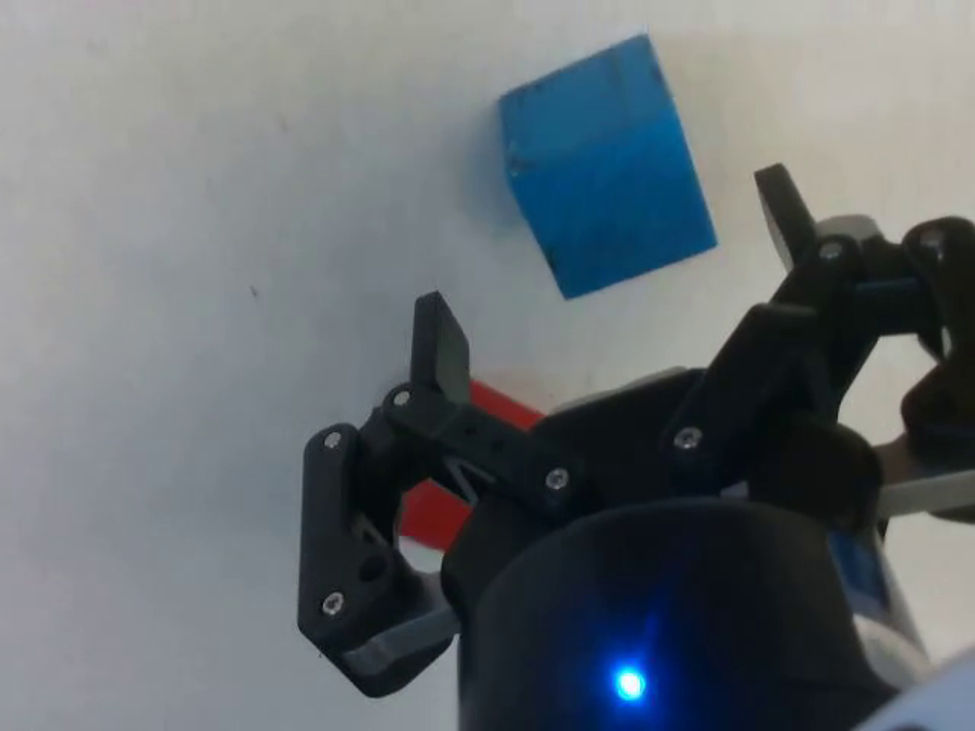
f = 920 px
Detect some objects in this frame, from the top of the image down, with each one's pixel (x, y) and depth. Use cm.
1. blue cube: [599, 165]; 25.4 cm
2. red block: [433, 517]; 35.7 cm

